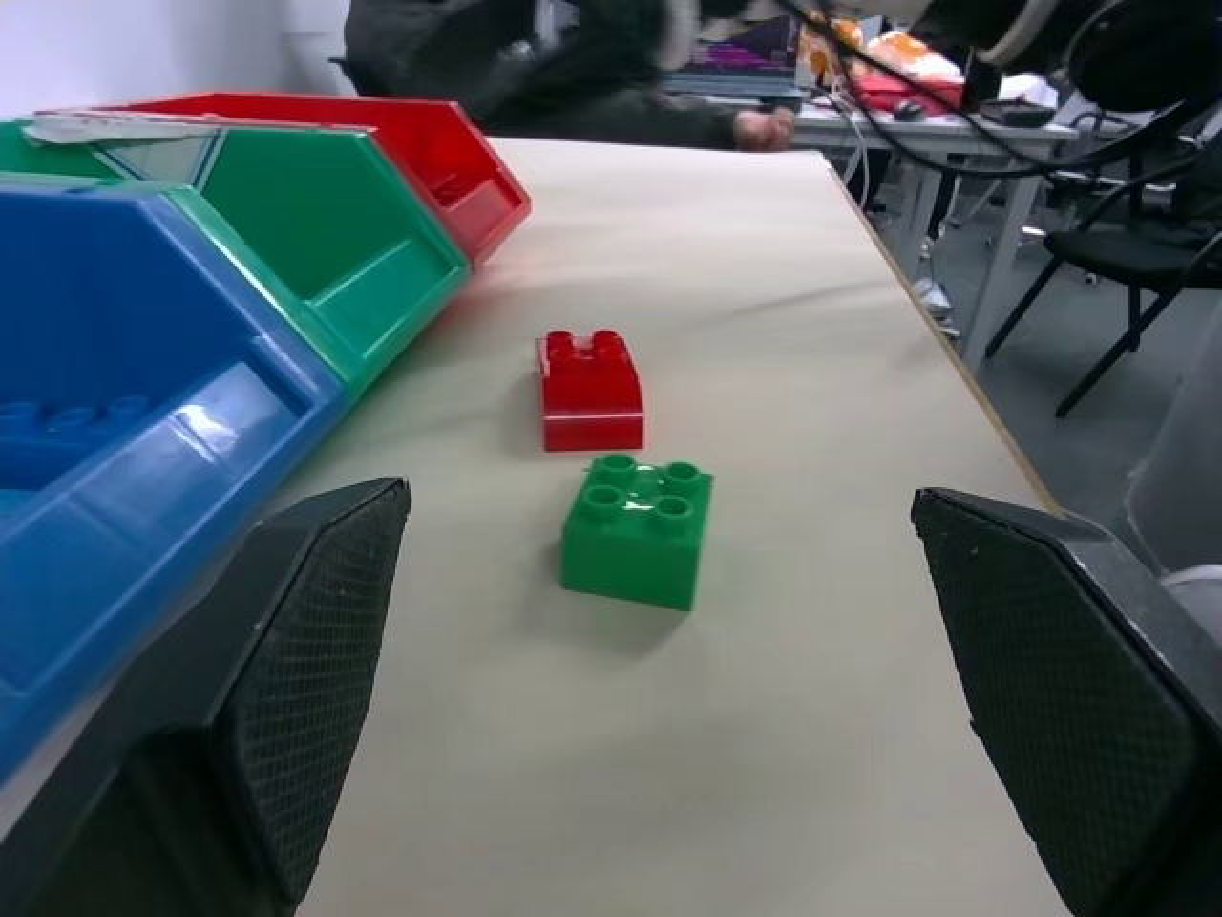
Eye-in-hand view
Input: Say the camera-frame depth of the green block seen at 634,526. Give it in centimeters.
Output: 17.5 centimeters
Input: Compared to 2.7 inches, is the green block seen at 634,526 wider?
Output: no
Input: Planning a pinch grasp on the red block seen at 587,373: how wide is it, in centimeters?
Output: 3.2 centimeters
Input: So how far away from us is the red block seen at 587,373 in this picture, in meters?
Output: 0.250 meters
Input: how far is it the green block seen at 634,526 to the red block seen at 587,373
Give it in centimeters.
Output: 8.7 centimeters
